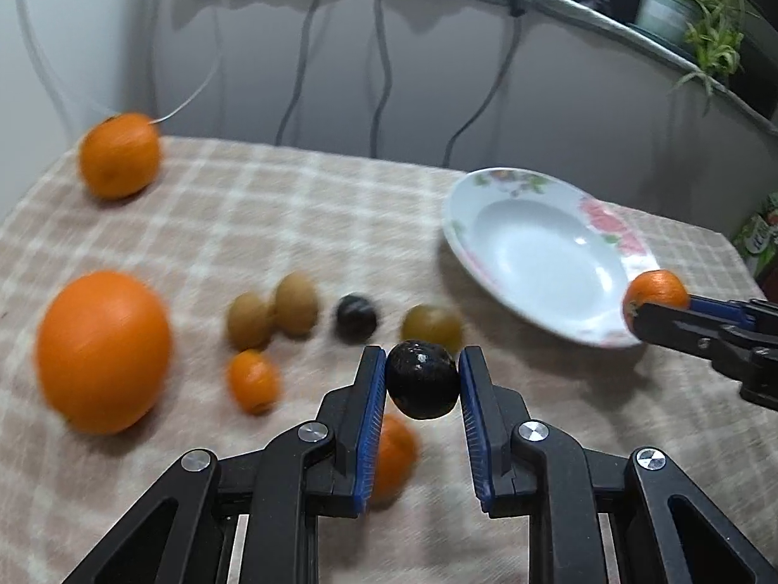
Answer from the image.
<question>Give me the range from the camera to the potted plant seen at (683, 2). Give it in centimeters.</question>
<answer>41.6cm</answer>
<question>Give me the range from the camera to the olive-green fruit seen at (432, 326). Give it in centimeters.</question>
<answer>19.0cm</answer>
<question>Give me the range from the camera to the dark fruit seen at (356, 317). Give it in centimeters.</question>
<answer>19.4cm</answer>
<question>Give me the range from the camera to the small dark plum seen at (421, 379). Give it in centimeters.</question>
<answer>10.9cm</answer>
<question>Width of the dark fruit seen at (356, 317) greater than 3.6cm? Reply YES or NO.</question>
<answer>NO</answer>
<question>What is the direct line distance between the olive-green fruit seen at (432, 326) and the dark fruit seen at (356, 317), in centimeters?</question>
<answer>3.8cm</answer>
